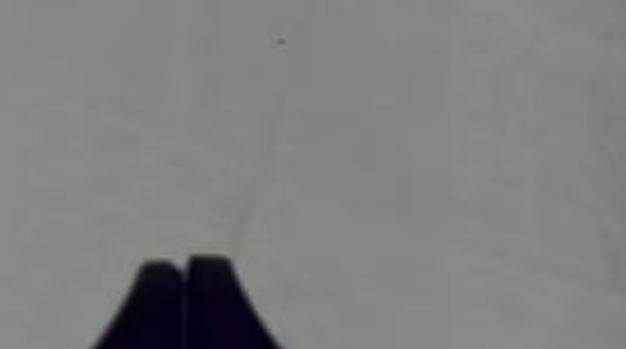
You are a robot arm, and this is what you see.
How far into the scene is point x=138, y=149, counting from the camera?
Looks like 339 mm.
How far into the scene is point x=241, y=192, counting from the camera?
Looks like 340 mm.
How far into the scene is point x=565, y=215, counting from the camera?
Looks like 385 mm.
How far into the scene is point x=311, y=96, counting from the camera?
Looks like 384 mm.
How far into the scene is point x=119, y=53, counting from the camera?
Looks like 367 mm.
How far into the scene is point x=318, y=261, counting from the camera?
Looks like 331 mm.
